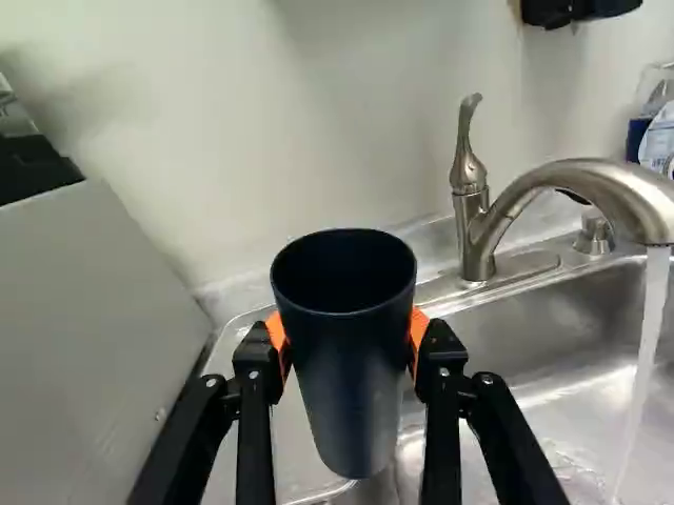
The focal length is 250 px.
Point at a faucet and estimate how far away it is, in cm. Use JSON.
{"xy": [633, 195], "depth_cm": 16.9}
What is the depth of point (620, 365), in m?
0.43
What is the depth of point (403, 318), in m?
0.11
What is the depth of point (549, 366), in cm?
43.6
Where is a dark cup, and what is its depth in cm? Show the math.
Pixel: (342, 283)
Edges: (343, 229), (343, 476)
Size in pixels = 476 − 229 = 247 px
Physical size ≈ 17.0 cm
Distance from the camera = focal length × physical size ÷ size in pixels = 250 × 17.0 ÷ 247 = 17.2 cm
